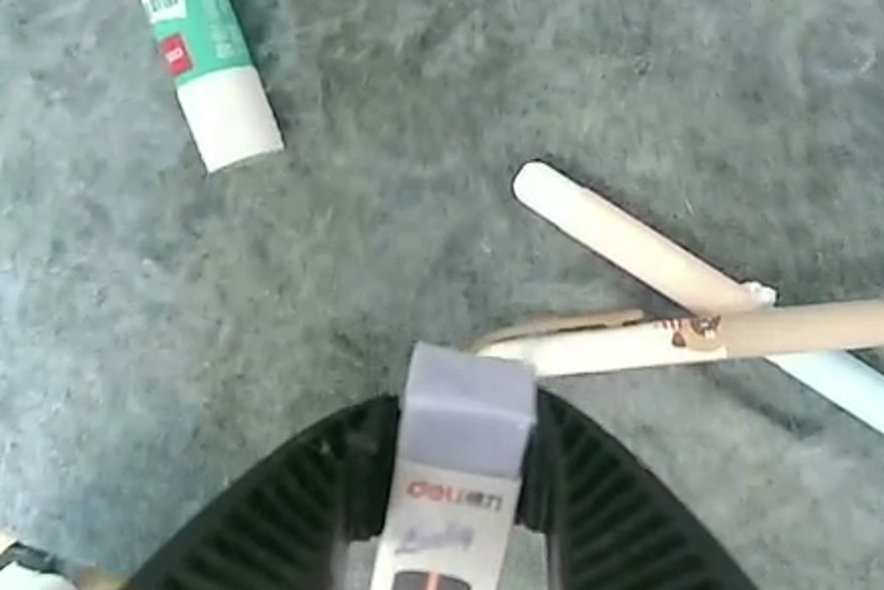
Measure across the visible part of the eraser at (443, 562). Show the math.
Real size ≈ 1.7 cm
Opposite edges: (377, 550), (499, 573)
Apparent size = √((499 - 377)² + (573 - 550)²) = 124 px
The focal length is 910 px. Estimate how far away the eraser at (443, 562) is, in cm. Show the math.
Depth = focal length · real size / apparent size = 910 · 1.7 / 124 = 12.5 cm
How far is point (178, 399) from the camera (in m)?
0.250
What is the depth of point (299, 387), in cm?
24.6
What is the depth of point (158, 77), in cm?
23.5
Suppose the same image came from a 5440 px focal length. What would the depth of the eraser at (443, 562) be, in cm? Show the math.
Depth = focal length · real size / apparent size = 5440 · 1.7 / 124 = 74.6 cm
